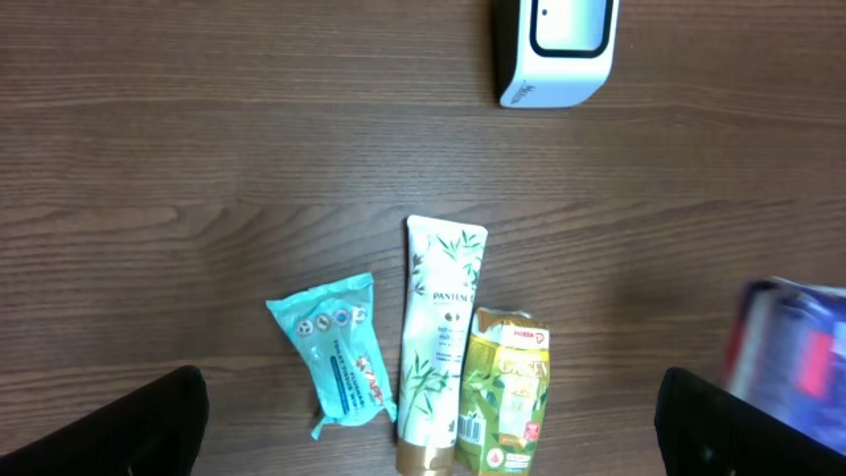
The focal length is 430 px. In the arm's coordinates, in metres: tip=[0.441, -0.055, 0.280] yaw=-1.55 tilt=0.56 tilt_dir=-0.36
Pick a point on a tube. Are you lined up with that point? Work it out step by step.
Tube: at (444, 242)
Spot straight below the gripper: (350, 298)
Error right in the picture ≈ 0.081 m
Error up in the picture ≈ 0.047 m
Picture right, in the arm's axes = (cos(yaw), sin(yaw)) = (cos(-1.55), sin(-1.55)) = (0.021, -1.000)
Picture up, in the arm's axes = (-sin(yaw), cos(yaw)) = (1.000, 0.021)
Move = error right × picture right + error up × picture up = 0.081 × (0.021, -1.000) + 0.047 × (1.000, 0.021) = (0.049, -0.080) m
Target = tip + move = (0.441, -0.055) + (0.049, -0.080) = (0.490, -0.135) m
Distance to move = √(0.049² + (-0.080)²) = 0.094 m
Lined up (within 0.02 m)? 0.094 ≥ 0.02, so no
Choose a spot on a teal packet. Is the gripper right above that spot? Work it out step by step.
Teal packet: at (324, 316)
Spot straight below the gripper: (350, 298)
Error right in the picture ≈ -0.020 m
Error up in the picture ≈ -0.014 m
Picture right, in the arm's axes = (cos(yaw), sin(yaw)) = (cos(-1.55), sin(-1.55)) = (0.021, -1.000)
Picture up, in the arm's axes = (-sin(yaw), cos(yaw)) = (1.000, 0.021)
Move = error right × picture right + error up × picture up = -0.020 × (0.021, -1.000) + (-0.014) × (1.000, 0.021) = (-0.014, 0.020) m
Target = tip + move = (0.441, -0.055) + (-0.014, 0.020) = (0.427, -0.035) m
Distance to move = √((-0.014)² + 0.020²) = 0.024 m
Lined up (within 0.02 m)? 0.024 ≥ 0.02, so no
